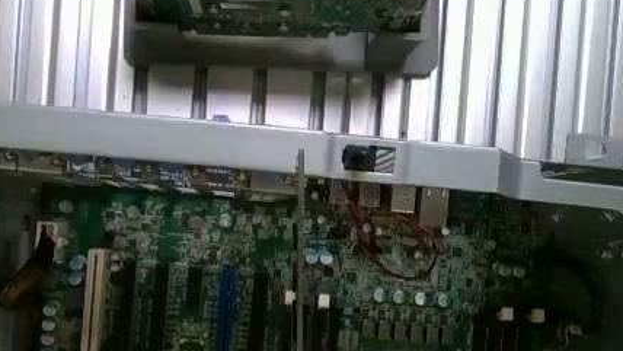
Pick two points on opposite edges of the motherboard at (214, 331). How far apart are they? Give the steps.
Actual size ≈ 28.4 cm
Endpoints: (36, 335), (486, 325)
Apparent size = sqrt((486 - 36)^2 + (335 - 325)^2) = 450 px
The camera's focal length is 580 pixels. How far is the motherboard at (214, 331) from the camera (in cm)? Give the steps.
Distance from the camera = focal length * actual size / apparent size = 580 * 28.4 / 450 = 36.6 cm
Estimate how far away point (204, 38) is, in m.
0.37
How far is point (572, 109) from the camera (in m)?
0.39
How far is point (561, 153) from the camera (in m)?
0.39
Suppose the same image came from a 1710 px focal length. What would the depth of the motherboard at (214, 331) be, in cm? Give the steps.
Distance from the camera = focal length * actual size / apparent size = 1710 * 28.4 / 450 = 107.9 cm
